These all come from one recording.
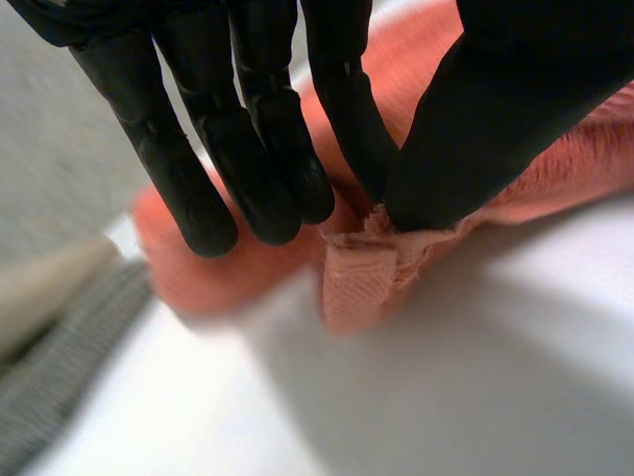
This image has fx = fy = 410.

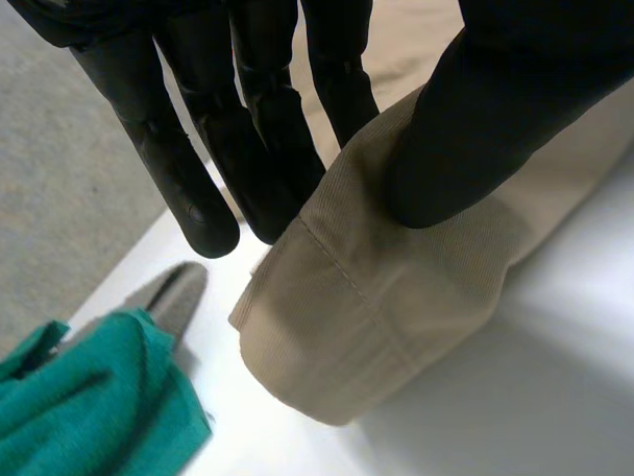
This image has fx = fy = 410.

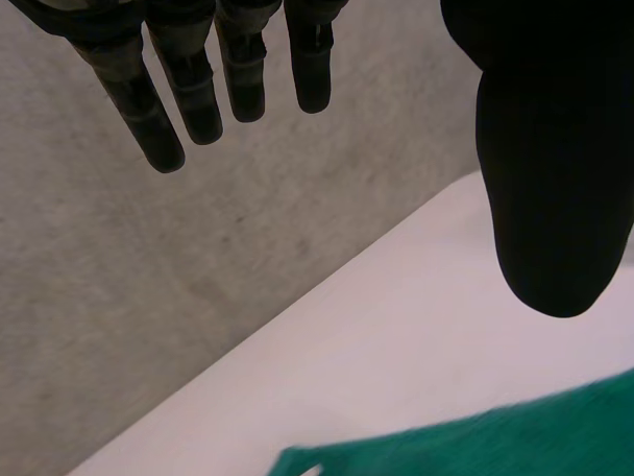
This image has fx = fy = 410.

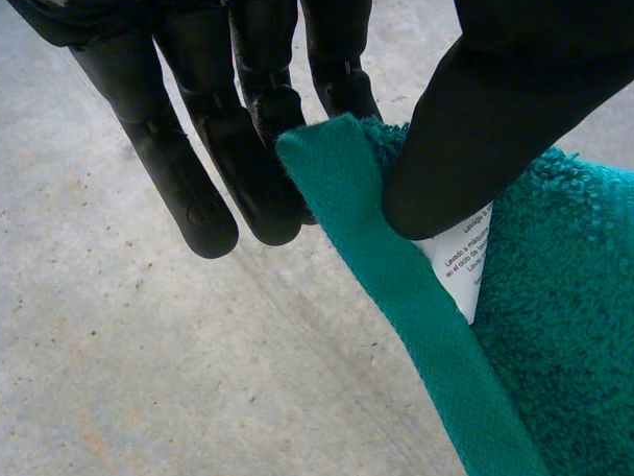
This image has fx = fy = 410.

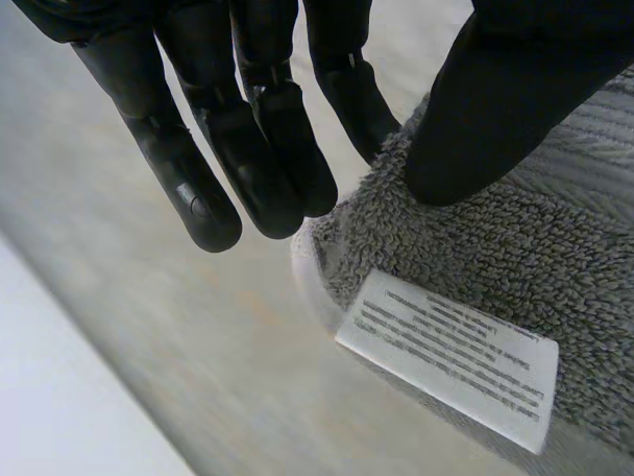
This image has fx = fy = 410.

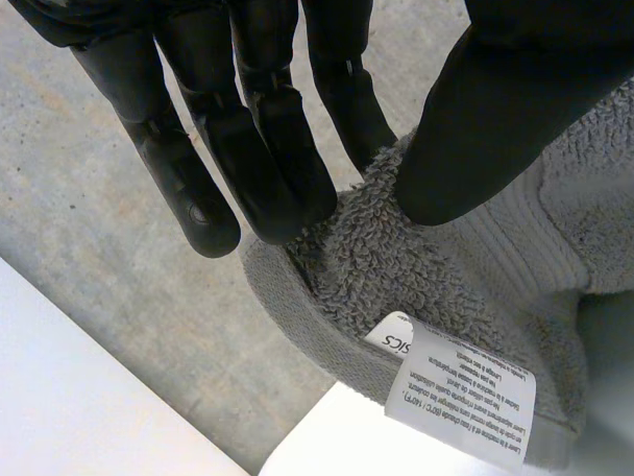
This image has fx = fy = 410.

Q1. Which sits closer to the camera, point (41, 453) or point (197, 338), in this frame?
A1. point (41, 453)

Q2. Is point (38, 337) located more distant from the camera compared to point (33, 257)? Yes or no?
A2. no

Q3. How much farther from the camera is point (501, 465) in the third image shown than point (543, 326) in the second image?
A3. 0.066 metres

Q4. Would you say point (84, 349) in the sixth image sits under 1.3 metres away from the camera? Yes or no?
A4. yes

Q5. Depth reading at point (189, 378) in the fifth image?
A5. 0.581 metres

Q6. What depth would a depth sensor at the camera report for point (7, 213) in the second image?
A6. 0.588 metres

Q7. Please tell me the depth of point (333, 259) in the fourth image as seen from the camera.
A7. 0.768 metres

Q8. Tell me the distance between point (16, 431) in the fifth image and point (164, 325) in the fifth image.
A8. 0.250 metres

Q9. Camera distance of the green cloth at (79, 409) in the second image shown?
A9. 0.266 metres

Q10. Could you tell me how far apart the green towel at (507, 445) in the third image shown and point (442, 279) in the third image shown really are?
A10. 0.260 metres

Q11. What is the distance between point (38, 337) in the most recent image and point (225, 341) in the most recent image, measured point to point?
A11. 0.242 metres

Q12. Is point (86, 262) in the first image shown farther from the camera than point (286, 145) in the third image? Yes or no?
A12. no

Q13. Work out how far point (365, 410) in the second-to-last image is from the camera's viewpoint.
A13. 0.502 metres

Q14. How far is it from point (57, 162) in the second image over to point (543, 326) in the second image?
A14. 0.665 metres

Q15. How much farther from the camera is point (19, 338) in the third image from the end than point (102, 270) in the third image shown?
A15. 0.108 metres

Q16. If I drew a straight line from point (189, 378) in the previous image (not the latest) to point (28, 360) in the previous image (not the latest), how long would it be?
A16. 0.277 metres

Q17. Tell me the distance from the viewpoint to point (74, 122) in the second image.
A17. 0.604 metres

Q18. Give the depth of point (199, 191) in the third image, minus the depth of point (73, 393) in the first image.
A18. 0.420 metres

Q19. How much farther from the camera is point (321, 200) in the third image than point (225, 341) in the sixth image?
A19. 0.125 metres

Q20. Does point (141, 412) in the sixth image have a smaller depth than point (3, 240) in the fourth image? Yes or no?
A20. yes

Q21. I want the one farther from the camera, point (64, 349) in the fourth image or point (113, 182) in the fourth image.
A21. point (113, 182) in the fourth image

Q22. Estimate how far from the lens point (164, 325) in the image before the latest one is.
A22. 0.612 metres

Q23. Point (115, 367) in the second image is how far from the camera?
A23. 0.258 metres

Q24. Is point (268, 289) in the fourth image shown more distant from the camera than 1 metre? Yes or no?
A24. no

